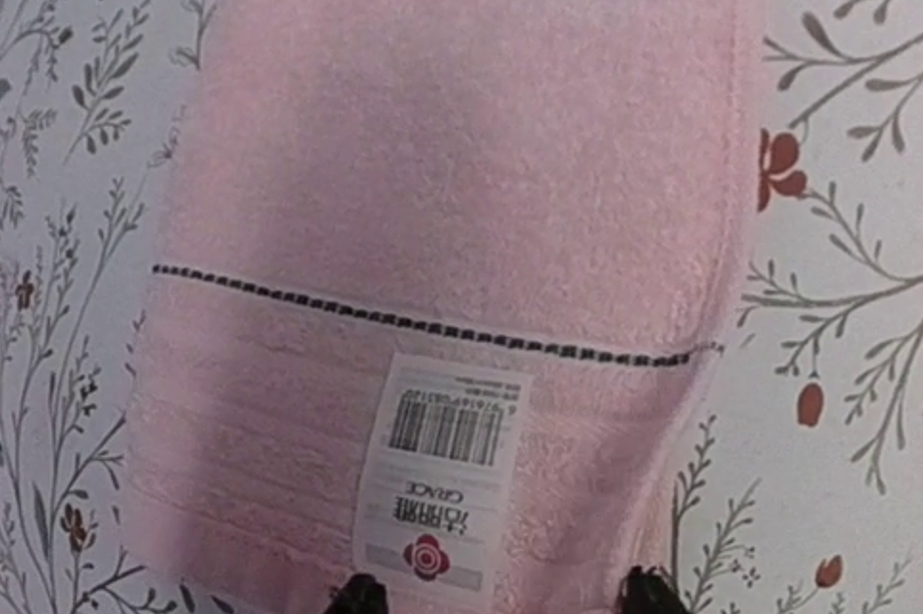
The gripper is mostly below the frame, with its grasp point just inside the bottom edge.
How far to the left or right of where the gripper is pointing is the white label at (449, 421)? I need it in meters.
0.013 m left
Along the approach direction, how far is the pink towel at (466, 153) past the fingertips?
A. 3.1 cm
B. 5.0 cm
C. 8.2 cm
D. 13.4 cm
C
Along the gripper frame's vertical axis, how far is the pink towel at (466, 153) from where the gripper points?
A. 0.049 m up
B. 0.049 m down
A
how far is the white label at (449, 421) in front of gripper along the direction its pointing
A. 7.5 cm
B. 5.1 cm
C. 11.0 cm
B
